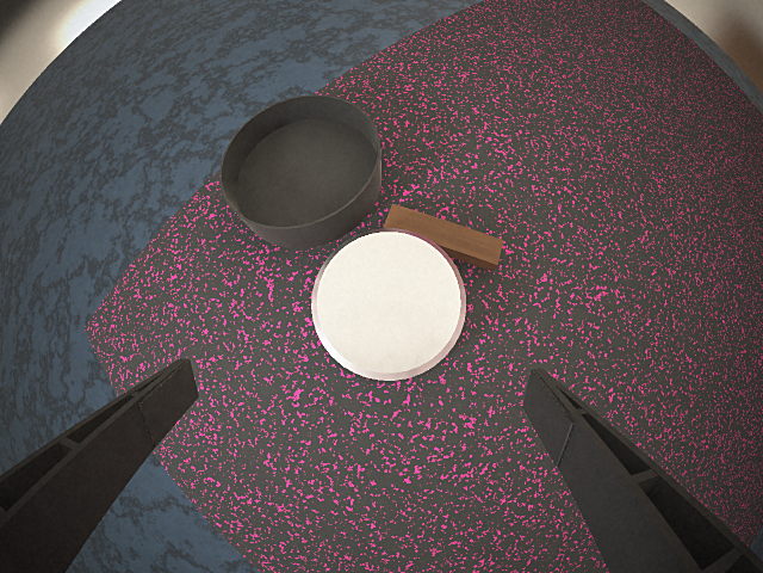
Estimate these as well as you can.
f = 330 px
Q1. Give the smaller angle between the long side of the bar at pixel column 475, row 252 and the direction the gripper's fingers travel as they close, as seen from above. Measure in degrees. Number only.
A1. 18

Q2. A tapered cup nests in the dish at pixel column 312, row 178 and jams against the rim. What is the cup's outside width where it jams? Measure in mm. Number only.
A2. 108

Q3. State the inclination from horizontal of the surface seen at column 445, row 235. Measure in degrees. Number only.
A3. 0

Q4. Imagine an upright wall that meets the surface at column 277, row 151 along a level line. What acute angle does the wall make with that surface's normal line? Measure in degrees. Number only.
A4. 0

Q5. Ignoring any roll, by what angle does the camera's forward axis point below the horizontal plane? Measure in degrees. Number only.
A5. 76

